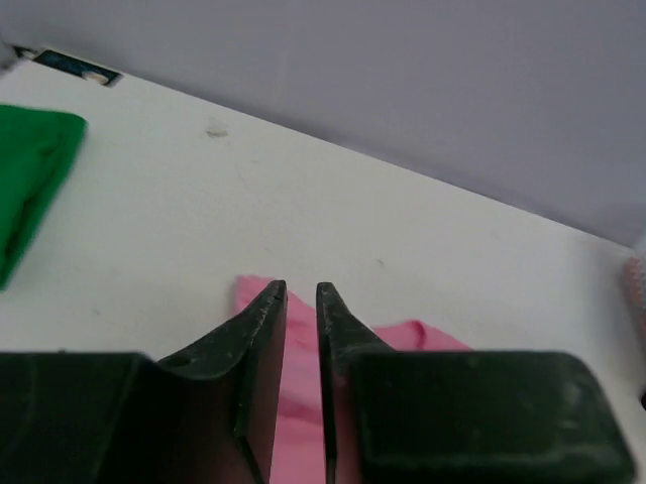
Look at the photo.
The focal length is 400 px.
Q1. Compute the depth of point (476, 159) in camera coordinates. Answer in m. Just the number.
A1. 0.516

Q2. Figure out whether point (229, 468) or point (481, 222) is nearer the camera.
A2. point (229, 468)

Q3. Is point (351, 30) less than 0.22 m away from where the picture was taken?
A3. nope

